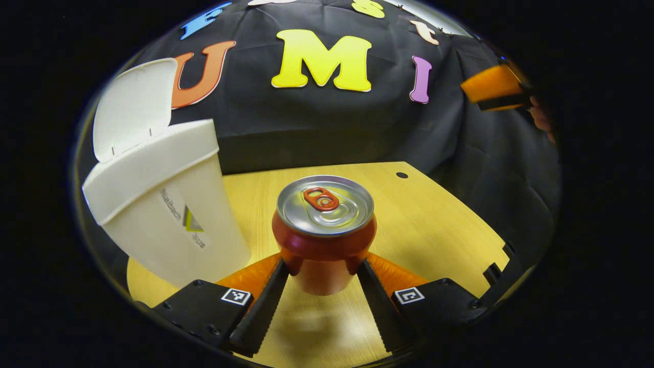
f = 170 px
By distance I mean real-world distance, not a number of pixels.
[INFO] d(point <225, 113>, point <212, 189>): 382 millimetres
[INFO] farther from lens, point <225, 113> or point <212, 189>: point <225, 113>
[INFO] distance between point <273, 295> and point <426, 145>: 877 millimetres
